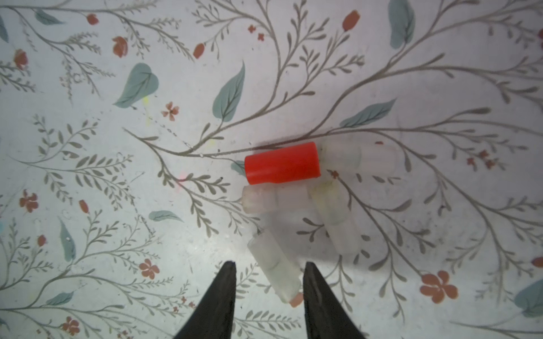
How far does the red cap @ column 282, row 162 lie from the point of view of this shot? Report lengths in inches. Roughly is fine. 4 inches
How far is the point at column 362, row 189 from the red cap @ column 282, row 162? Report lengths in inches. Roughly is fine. 2 inches
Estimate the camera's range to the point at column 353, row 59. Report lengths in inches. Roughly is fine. 4 inches
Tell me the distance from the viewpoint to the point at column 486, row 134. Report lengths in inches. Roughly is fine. 4 inches
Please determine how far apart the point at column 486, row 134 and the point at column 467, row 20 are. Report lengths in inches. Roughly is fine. 2 inches
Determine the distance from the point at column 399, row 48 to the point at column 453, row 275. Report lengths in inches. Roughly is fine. 5 inches
